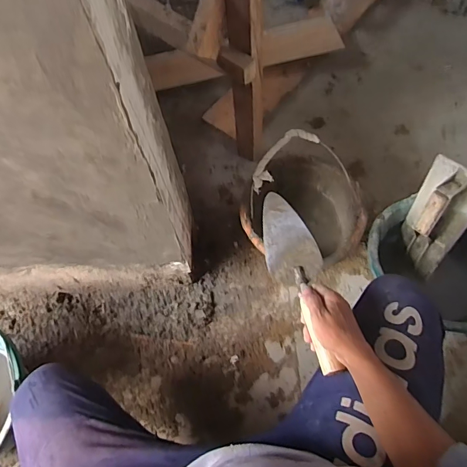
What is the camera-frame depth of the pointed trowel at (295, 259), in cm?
65.7
